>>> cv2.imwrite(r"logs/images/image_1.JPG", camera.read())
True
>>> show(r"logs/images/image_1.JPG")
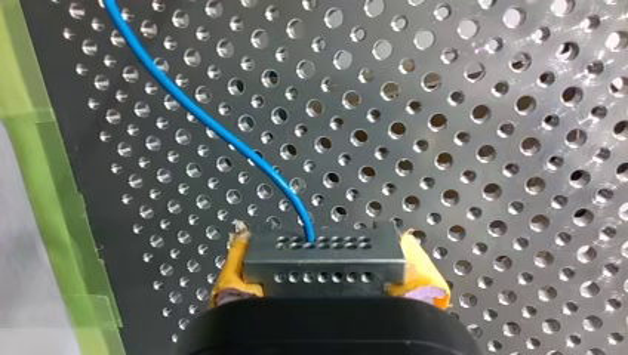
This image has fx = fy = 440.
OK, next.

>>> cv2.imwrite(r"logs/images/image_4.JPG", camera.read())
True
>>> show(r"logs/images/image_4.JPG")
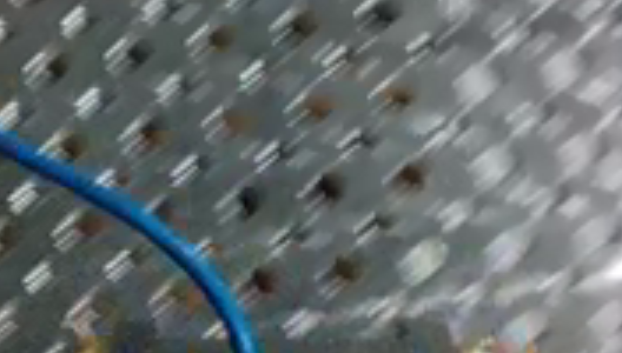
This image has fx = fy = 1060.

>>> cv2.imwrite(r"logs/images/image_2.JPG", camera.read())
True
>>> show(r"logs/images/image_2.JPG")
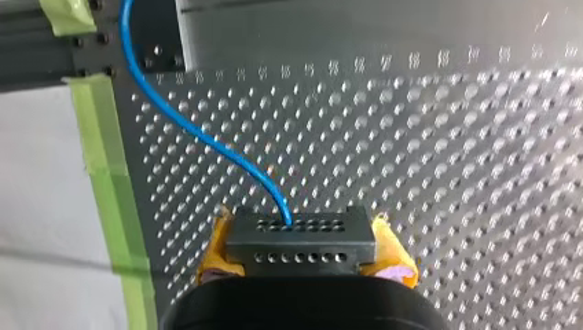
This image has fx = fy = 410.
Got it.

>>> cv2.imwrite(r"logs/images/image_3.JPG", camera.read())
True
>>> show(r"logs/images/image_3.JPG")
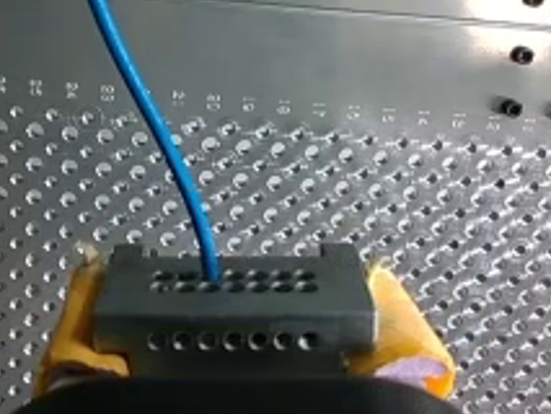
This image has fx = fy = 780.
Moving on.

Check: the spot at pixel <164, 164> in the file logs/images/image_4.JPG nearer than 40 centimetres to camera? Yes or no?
Yes.
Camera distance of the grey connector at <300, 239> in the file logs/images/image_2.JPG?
11.1 centimetres from the camera.
